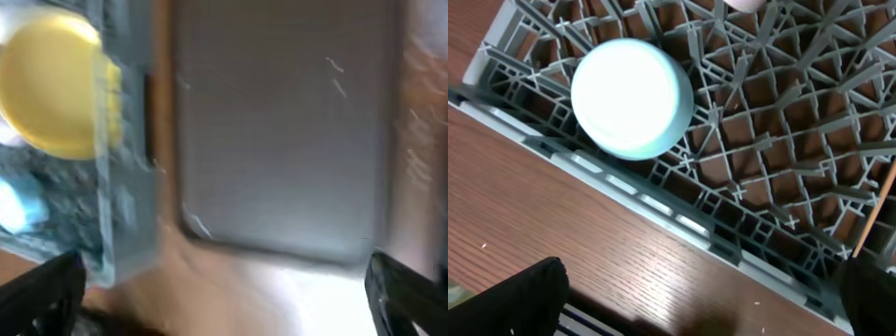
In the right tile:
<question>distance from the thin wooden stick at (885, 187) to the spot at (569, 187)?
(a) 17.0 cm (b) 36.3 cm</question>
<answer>(b) 36.3 cm</answer>
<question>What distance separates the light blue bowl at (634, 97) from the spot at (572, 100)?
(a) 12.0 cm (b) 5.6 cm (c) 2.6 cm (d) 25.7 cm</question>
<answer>(b) 5.6 cm</answer>
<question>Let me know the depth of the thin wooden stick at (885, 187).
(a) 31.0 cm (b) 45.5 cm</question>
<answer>(a) 31.0 cm</answer>
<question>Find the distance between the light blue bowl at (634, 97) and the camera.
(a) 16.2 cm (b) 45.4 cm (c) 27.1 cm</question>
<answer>(c) 27.1 cm</answer>
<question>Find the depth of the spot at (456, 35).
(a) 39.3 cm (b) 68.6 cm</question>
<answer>(a) 39.3 cm</answer>
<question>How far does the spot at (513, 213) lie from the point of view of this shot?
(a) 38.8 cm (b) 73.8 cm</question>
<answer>(a) 38.8 cm</answer>
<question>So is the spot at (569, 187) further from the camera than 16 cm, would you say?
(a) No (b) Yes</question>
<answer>(b) Yes</answer>
